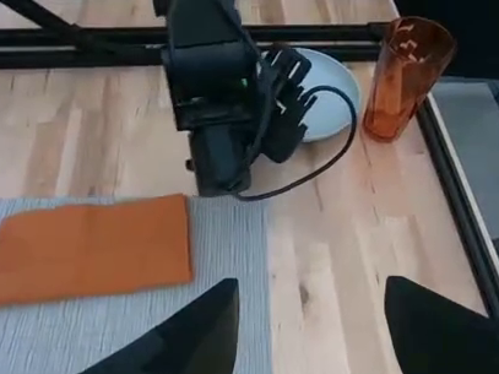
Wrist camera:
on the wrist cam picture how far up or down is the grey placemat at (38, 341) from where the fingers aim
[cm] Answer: Down 21.9 centimetres
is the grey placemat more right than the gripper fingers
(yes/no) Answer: No
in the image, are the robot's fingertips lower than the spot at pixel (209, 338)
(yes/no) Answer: No
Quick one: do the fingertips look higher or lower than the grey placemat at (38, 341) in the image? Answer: Higher
